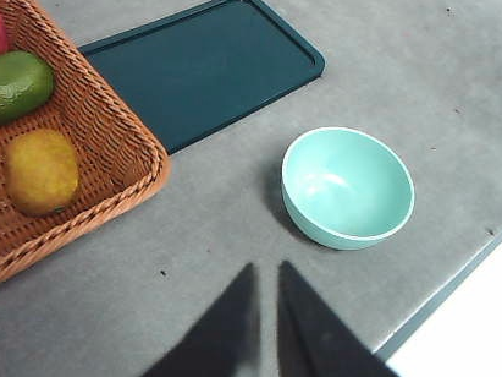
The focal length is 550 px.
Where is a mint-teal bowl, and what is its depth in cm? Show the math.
Pixel: (348, 192)
Edge pixels: (348, 129), (348, 249)
Span in pixels = 249 − 129 = 120 px
True span ≈ 11.1 cm
Distance from the camera = focal length × true span ÷ span in pixels = 550 × 11.1 ÷ 120 = 50.9 cm
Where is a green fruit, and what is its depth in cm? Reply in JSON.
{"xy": [11, 83], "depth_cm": 47.5}
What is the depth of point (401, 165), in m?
0.499
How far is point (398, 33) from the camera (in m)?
0.725
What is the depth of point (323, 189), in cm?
53.3
